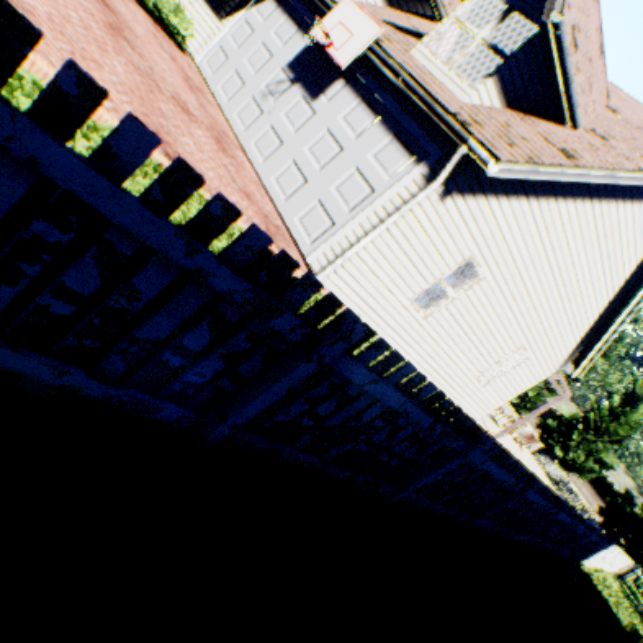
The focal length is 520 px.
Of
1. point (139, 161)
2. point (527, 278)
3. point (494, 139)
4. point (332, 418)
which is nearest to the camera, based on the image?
point (139, 161)

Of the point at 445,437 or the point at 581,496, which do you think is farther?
the point at 581,496

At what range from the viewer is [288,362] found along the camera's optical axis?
2.78m

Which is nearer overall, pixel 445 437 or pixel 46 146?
pixel 46 146

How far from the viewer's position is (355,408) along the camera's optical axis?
3496mm

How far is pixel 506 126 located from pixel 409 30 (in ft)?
14.4

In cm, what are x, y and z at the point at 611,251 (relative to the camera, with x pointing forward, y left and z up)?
(1294, -672, 154)

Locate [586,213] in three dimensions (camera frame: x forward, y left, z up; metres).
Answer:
(11.46, -5.41, 2.13)

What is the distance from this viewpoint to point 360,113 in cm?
1120

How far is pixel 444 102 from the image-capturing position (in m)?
9.86

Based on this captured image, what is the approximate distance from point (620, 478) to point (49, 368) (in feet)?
222

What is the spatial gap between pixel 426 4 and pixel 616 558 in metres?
23.2

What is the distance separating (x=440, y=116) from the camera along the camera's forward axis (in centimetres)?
940

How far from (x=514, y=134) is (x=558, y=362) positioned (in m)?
9.16

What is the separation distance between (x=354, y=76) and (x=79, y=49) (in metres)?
6.27

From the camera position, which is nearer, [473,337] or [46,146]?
[46,146]

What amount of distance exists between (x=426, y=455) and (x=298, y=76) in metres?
10.7

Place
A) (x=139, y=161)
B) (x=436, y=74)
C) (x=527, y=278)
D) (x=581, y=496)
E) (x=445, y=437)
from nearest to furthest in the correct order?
(x=139, y=161) → (x=445, y=437) → (x=436, y=74) → (x=527, y=278) → (x=581, y=496)

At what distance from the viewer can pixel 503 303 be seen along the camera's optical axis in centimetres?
1279

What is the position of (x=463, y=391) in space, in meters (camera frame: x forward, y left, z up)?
(15.58, -4.16, -2.16)

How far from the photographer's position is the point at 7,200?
5.35 feet

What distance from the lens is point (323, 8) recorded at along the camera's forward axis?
1312 centimetres

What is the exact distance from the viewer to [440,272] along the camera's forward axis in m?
11.0
